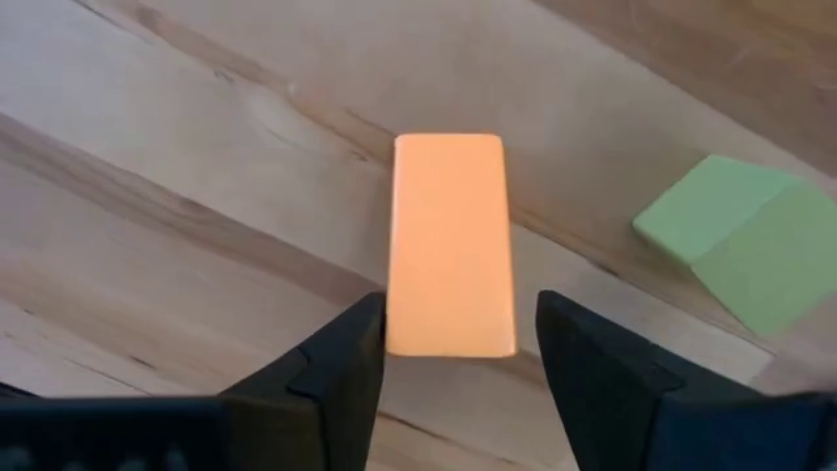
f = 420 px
Prompt: From this photo, how wide is the orange block?
[A] 26 millimeters
[B] 117 millimeters
[C] 56 millimeters
Response: A

Prompt: Give me the direct distance from the green cube seen at (742, 221) to the orange block seen at (449, 292).
[A] 66 millimeters
[B] 116 millimeters
Response: A

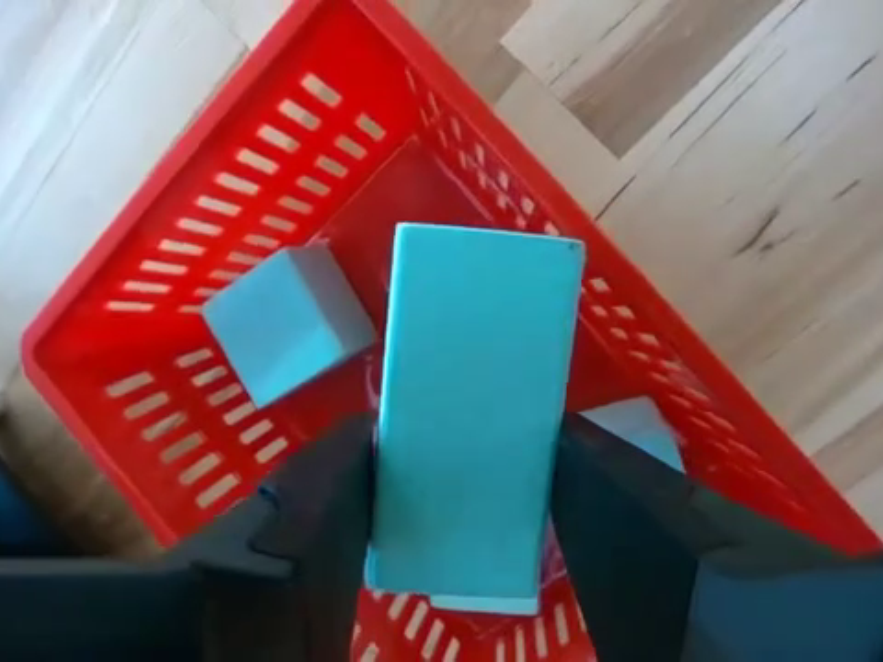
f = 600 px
Prompt: From this photo, how wide is the block seen at (287, 320)?
[A] 36 millimeters
[B] 80 millimeters
[C] 54 millimeters
Response: A

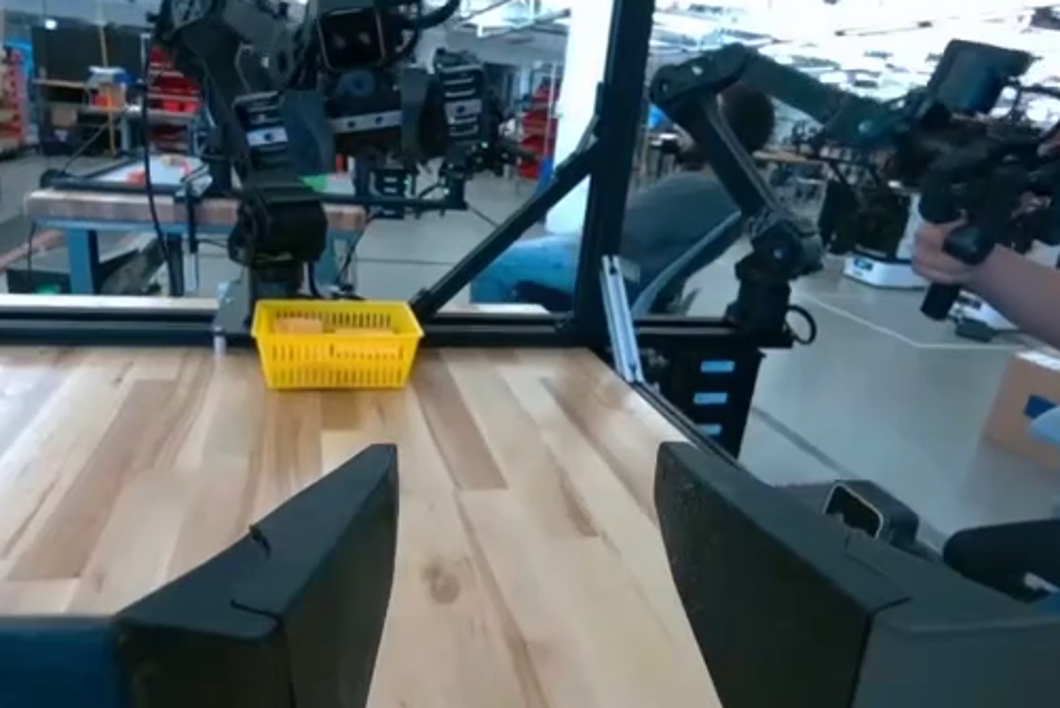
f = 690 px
Prompt: From this photo, how wide is the yellow bin?
[A] 141 millimeters
[B] 216 millimeters
[C] 329 millimeters
Response: A

